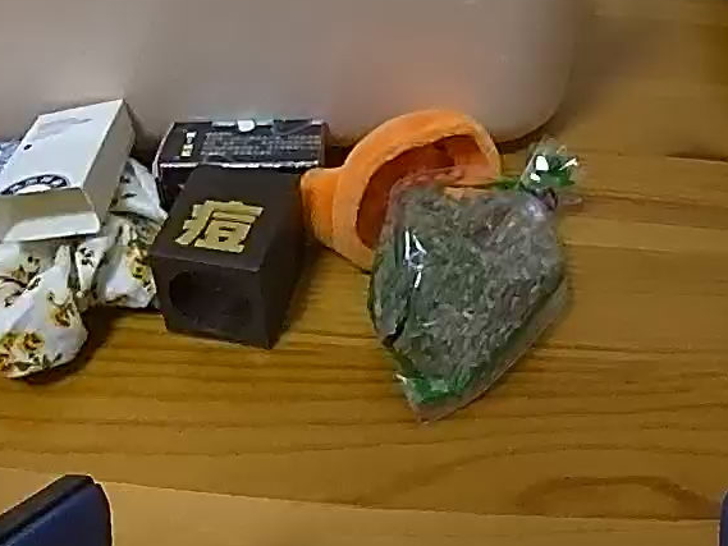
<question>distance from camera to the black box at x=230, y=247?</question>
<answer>About 24.8 centimeters.</answer>
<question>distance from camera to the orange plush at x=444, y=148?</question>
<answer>About 28.9 centimeters.</answer>
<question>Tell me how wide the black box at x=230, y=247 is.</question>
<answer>About 4.3 centimeters across.</answer>
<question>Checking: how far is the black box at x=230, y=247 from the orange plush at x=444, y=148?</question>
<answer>Close to 7.6 centimeters.</answer>
